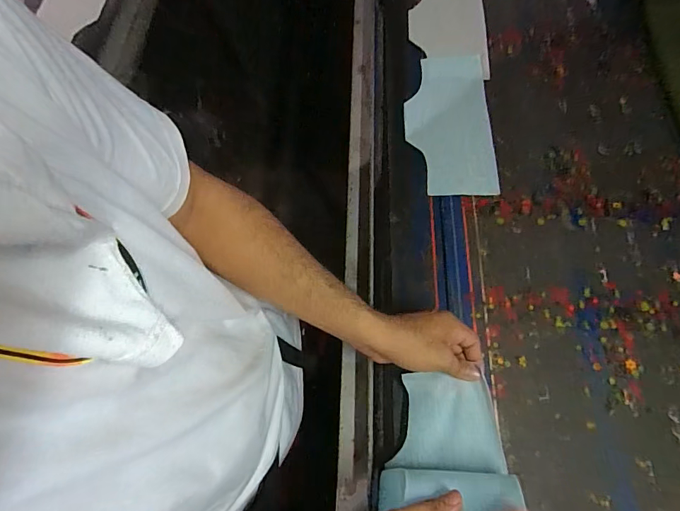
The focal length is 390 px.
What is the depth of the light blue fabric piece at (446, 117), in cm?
63.2
